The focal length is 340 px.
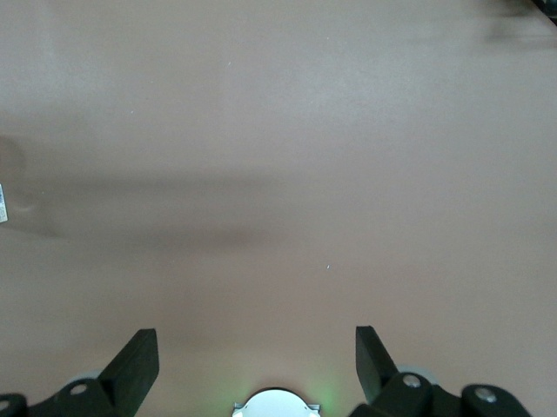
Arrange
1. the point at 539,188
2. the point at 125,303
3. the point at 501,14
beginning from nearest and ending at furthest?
the point at 501,14
the point at 539,188
the point at 125,303

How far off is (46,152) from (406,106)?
2.088 feet

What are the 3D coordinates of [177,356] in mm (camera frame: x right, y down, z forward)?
(-214, 306, 696)

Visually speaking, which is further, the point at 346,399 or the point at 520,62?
the point at 346,399

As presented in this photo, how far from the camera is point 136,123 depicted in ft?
1.910

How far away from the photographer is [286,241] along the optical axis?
62.8cm

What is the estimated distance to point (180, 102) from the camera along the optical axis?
571 millimetres

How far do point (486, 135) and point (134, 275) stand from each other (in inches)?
27.19

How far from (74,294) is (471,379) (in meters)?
0.828

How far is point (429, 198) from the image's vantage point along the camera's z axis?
1.971 feet

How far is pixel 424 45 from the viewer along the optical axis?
0.539m

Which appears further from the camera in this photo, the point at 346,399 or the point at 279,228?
the point at 346,399

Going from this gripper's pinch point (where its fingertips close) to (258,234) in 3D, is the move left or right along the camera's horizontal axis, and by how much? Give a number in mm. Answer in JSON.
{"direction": "left", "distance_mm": 31}

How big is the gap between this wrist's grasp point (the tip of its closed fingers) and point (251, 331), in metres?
0.548

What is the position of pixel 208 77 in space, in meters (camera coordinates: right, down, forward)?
(-0.121, -0.221, 0.560)

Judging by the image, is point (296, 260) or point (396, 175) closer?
point (396, 175)

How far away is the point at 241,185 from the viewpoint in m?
0.604

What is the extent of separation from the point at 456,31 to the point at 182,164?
50.4 cm

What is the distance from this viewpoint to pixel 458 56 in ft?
1.778

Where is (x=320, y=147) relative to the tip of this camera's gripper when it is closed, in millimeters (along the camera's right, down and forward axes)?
(80, -168, 420)

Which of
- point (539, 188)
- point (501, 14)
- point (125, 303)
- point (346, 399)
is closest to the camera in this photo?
point (501, 14)

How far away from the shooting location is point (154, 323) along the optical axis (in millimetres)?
678

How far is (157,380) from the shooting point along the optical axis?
0.712 meters

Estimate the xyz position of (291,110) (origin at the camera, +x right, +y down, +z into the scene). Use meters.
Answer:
(0.019, -0.168, 0.570)

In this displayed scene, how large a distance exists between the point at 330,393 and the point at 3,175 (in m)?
0.767

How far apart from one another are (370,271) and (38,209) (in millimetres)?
634

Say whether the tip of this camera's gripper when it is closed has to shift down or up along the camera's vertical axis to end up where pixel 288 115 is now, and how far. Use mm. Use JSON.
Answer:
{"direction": "up", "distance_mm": 220}
